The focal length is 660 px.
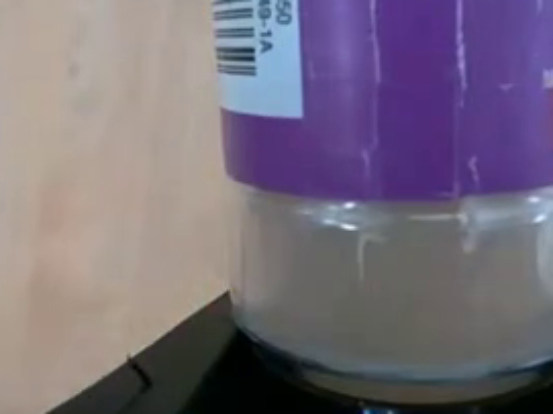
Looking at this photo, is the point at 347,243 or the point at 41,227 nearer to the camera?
the point at 347,243

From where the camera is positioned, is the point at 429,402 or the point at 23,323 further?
the point at 23,323

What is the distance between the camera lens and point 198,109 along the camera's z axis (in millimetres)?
251

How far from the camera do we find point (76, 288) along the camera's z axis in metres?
0.232

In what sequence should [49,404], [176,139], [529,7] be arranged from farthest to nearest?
[176,139]
[49,404]
[529,7]

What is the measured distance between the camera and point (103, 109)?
0.249 m

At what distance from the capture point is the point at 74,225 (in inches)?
9.35

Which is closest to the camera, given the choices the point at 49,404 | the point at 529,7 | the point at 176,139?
the point at 529,7

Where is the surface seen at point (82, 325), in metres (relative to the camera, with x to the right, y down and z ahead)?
(-0.065, 0.040, 0.229)

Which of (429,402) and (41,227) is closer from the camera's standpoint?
(429,402)

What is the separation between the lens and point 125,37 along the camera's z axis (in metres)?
0.257

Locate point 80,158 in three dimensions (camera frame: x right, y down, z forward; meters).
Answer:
(-0.070, -0.018, 0.244)

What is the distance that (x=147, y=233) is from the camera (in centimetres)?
23.9

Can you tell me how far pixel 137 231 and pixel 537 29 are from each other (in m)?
0.193

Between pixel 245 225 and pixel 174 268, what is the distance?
0.163 meters

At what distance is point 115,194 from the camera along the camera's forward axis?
0.241 meters

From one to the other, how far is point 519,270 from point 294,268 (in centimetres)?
2.4

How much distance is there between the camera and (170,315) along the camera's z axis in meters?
0.232

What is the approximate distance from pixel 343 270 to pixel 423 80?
0.021m

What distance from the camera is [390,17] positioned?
0.202 ft

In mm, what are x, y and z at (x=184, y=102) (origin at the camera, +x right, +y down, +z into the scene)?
(-34, -39, 252)

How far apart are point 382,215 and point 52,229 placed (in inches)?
7.57

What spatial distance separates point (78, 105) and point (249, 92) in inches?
7.52
